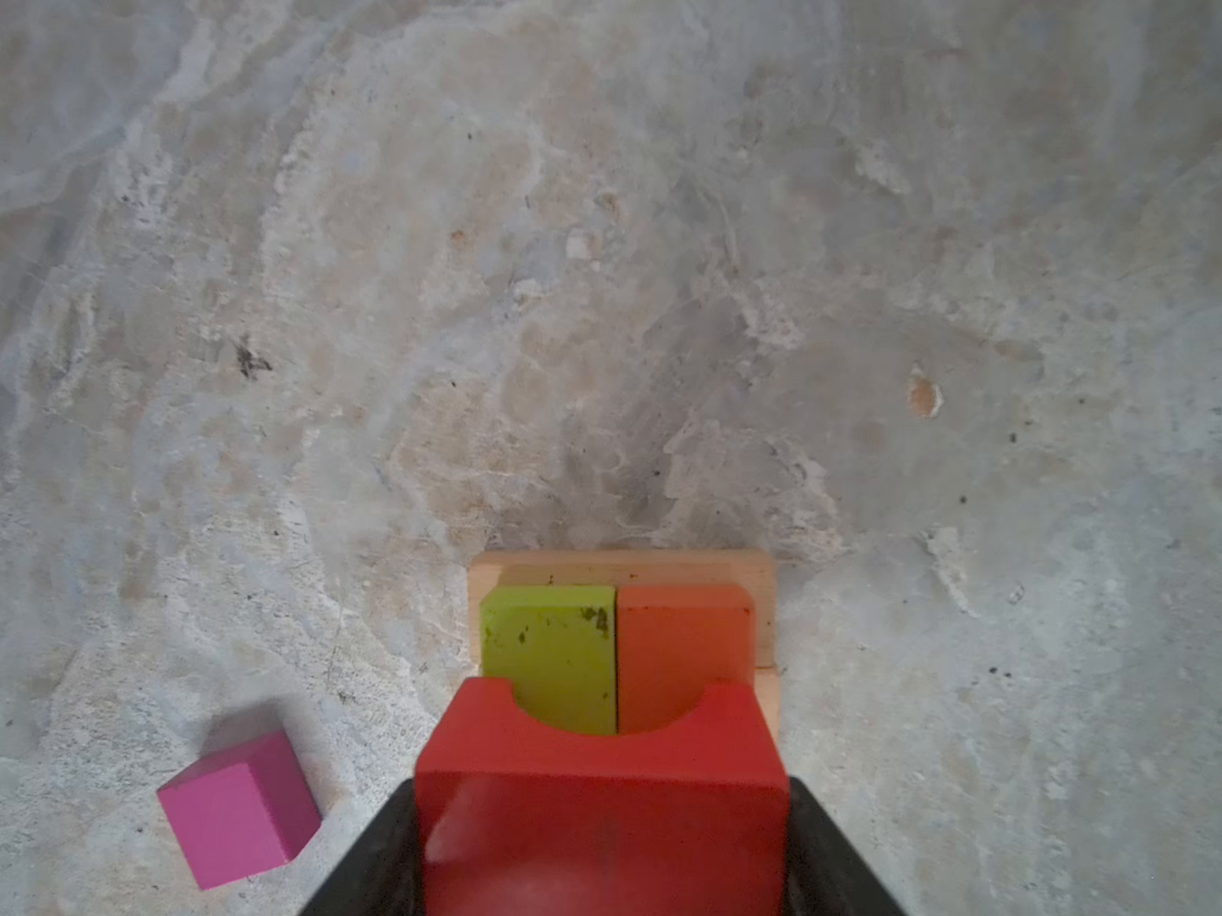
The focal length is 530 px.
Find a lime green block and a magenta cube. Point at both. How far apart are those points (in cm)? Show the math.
Lime green block: at (552, 653), depth ≈ 11.6 cm
Magenta cube: at (238, 807), depth ≈ 14.3 cm
Gap in the image plane ≈ 9.9 cm
Depth gap = 14.3 - 11.6 = 2.7 cm
Total distance = √(gap in the image plane² + depth gap²) = √(9.9² + 2.7²) = 10.3 cm
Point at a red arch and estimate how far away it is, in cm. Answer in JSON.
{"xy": [602, 849], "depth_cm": 8.5}
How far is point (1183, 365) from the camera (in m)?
0.127
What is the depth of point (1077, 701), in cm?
13.9
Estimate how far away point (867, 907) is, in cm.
6.3
